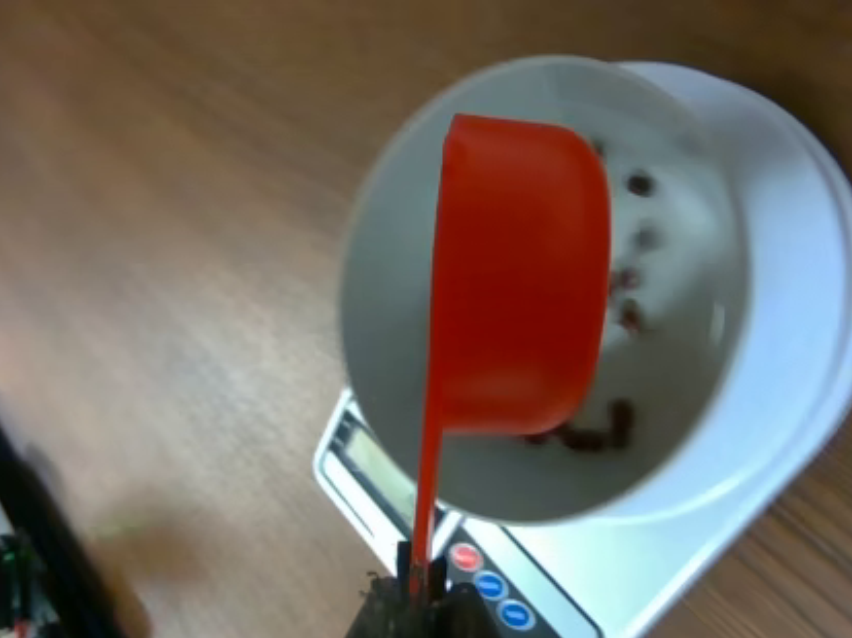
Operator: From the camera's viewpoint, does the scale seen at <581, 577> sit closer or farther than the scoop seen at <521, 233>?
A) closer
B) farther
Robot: B) farther
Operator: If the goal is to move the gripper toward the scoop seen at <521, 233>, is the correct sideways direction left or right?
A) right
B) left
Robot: A) right
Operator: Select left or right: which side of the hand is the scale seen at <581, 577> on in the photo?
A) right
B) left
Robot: A) right
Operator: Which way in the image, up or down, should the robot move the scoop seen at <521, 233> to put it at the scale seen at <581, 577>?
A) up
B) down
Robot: B) down
